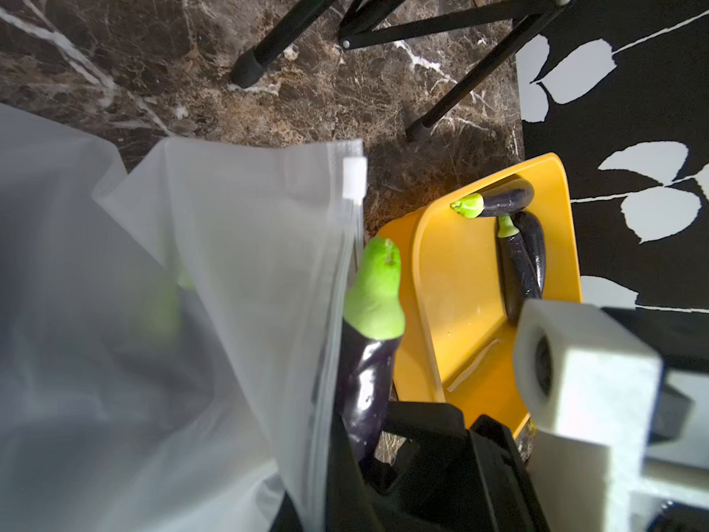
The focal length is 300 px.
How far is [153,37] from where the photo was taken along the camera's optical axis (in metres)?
0.177

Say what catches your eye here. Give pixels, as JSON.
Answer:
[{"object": "white zipper slider", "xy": [354, 177]}, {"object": "frosted clear plastic zip-top bag", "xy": [247, 254]}]

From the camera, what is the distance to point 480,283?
1.443 feet

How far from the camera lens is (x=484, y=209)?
39.8 cm

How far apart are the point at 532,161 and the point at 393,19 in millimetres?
219

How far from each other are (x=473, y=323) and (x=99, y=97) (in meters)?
0.443

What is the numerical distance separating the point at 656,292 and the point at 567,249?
0.188m

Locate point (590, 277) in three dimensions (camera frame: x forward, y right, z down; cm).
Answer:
(59.1, 41.6, 1.9)

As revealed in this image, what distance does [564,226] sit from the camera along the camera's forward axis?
467mm

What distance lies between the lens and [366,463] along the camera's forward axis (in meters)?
0.097

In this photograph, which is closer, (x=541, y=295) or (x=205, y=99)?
(x=205, y=99)

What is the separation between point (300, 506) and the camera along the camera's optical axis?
0.204ft

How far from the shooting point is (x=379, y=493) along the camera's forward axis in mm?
115

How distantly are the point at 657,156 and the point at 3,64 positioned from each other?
737mm

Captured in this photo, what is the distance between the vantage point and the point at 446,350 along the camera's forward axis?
385 mm

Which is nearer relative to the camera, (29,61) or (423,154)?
(29,61)

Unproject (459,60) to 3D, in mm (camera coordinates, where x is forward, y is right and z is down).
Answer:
(420, 140, -262)

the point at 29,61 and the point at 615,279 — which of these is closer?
the point at 29,61
